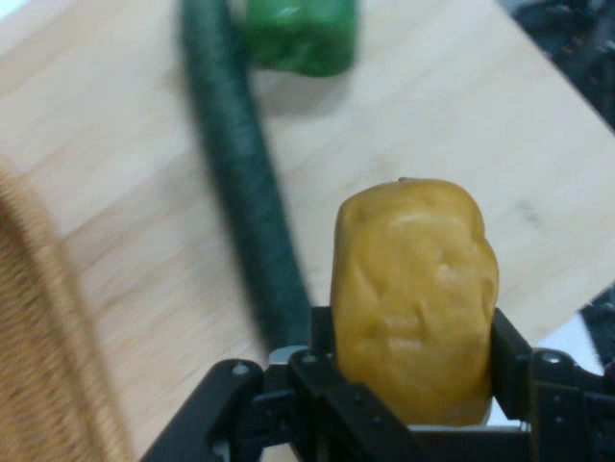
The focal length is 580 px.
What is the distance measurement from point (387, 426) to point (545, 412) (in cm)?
3.0

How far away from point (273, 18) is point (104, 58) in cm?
12.3

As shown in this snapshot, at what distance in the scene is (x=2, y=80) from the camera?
1.186ft

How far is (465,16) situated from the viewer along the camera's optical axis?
36.3 cm

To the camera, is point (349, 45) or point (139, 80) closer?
point (349, 45)

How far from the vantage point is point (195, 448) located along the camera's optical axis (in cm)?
10.2

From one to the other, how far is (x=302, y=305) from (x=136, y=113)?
0.16 m

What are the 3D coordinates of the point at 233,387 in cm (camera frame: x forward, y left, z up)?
(12.3, 1.6, -3.3)

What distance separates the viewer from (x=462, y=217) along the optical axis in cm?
15.8

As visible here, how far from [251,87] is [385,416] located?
26.3 centimetres

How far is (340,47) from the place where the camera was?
323 mm

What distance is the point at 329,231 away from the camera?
0.35m

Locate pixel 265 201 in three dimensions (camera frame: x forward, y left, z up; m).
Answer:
(0.316, 0.023, 0.016)

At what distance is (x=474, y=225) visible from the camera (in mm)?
159

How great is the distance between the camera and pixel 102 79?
36.1 centimetres

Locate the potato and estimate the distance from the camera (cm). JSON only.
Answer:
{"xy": [416, 303], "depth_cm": 15.0}

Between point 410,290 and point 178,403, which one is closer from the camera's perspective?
point 410,290

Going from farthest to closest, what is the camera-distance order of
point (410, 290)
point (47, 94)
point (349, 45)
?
1. point (47, 94)
2. point (349, 45)
3. point (410, 290)

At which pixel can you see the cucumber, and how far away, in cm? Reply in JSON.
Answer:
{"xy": [240, 182], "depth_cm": 31.8}
